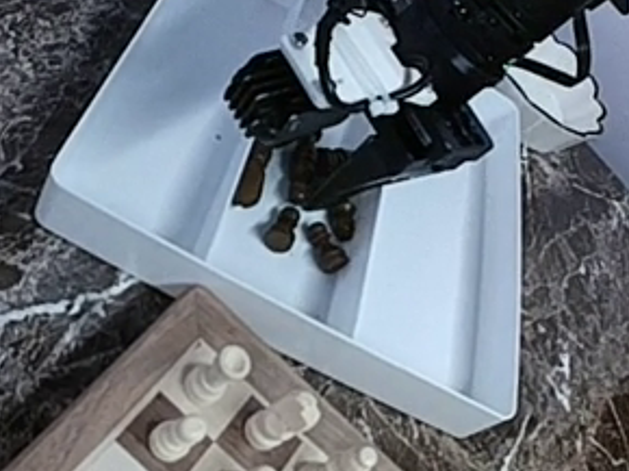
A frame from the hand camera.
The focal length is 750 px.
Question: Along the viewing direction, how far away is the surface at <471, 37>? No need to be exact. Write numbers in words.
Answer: three hundred thirty-eight millimetres

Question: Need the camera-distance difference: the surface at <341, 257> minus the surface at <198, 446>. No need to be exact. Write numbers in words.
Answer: one hundred fifteen millimetres

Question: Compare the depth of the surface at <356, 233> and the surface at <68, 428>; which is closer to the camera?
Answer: the surface at <68, 428>

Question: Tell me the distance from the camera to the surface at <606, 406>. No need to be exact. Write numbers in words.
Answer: four hundred eighty-three millimetres

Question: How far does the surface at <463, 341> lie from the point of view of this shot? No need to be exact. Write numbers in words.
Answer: four hundred thirty-five millimetres

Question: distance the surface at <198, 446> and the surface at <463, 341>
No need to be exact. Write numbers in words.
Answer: one hundred ninety-seven millimetres

